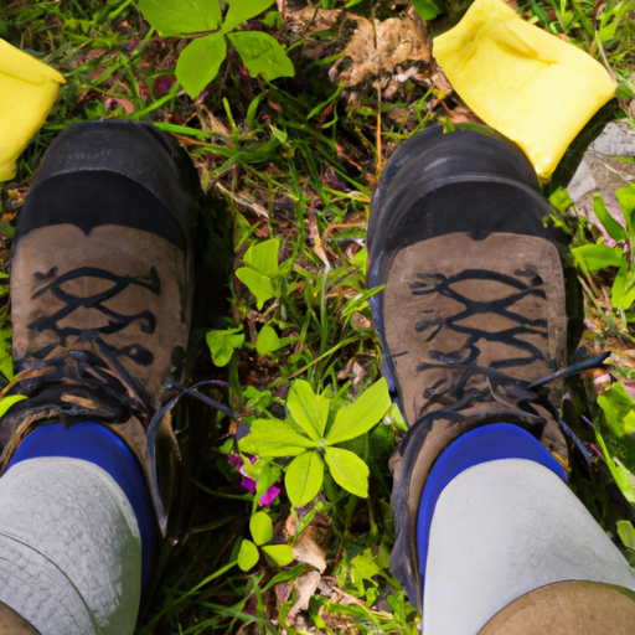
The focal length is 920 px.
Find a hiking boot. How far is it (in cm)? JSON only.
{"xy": [461, 304], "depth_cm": 58.1}
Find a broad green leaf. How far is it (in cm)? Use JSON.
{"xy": [274, 439], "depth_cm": 50.8}
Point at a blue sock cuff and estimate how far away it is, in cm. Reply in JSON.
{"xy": [473, 457], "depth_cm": 50.2}
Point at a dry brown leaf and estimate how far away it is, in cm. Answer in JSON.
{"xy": [382, 48], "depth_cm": 62.8}
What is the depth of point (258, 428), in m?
0.507
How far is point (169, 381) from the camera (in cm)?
57.5
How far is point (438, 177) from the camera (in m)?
0.580
